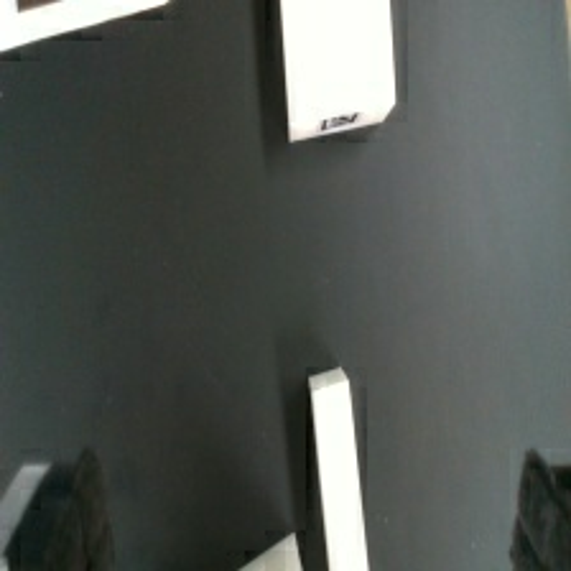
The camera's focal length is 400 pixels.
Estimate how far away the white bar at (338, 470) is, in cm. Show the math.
Actual span ≈ 2.1 cm
Endpoints: (318, 473), (356, 469)
Span in the image = sqrt((356 - 318)^2 + (473 - 469)^2) = 38 px
Depth = focal length * actual span / span in the image = 400 * 2.1 / 38 = 22.1 cm
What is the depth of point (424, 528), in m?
0.25
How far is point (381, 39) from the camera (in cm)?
22.0
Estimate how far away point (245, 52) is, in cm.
24.8
